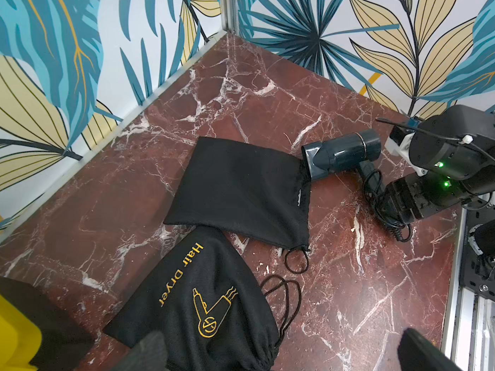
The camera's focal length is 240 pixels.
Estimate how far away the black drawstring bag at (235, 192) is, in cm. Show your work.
Real size ≈ 23.8 cm
Edge pixels: (184, 173), (307, 219)
Size in the image = √((307 − 184)² + (219 − 173)²) = 131 px
Depth = focal length × real size / size in the image = 240 × 23.8 / 131 = 43.6 cm
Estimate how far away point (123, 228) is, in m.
0.414
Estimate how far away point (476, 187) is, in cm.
29.5
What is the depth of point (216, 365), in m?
0.298
